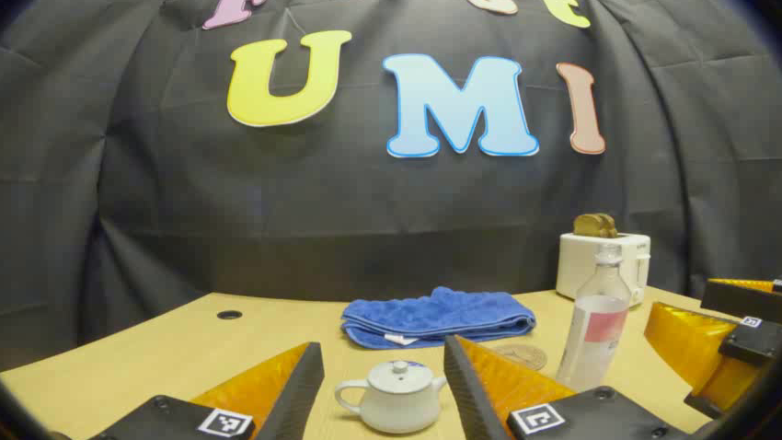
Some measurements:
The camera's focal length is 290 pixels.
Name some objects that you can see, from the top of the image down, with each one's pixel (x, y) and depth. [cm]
- blue letter M: [424, 87], 65.4 cm
- yellow letter U: [250, 102], 64.8 cm
- clear plastic bottle: [602, 303], 20.4 cm
- blue towel: [475, 317], 45.6 cm
- round wooden coaster: [532, 357], 33.0 cm
- white teapot: [400, 397], 20.8 cm

